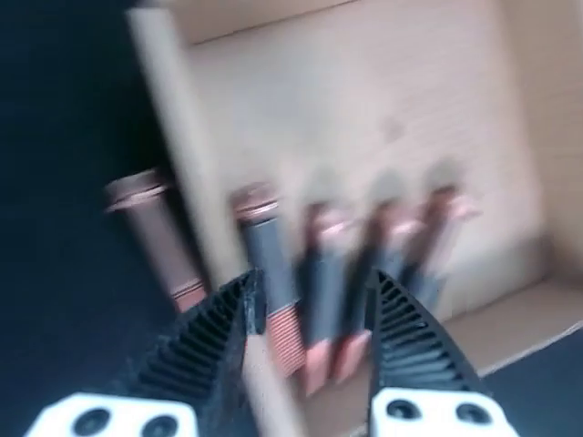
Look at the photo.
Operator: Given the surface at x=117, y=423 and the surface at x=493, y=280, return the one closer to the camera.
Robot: The surface at x=117, y=423.
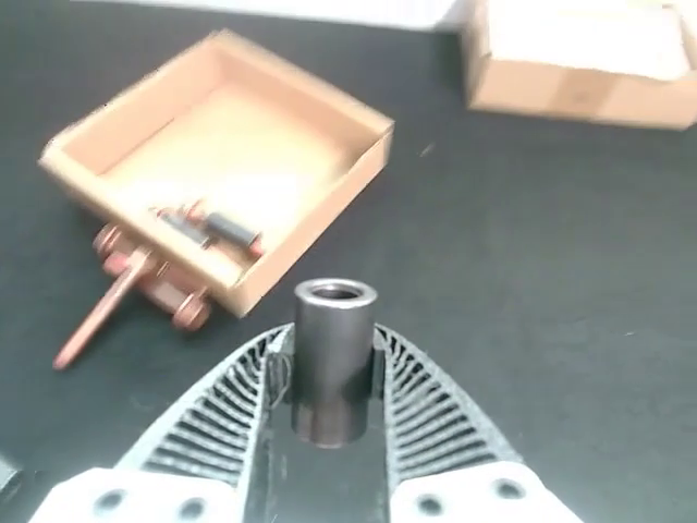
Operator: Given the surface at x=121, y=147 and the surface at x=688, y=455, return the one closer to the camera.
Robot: The surface at x=688, y=455.
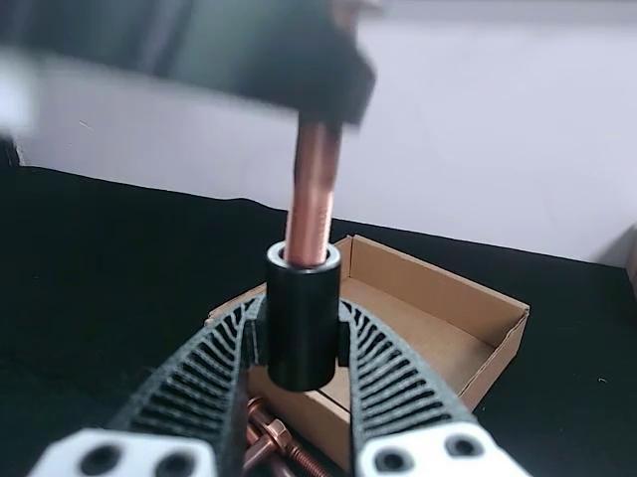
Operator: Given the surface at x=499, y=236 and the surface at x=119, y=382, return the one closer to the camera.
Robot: The surface at x=119, y=382.
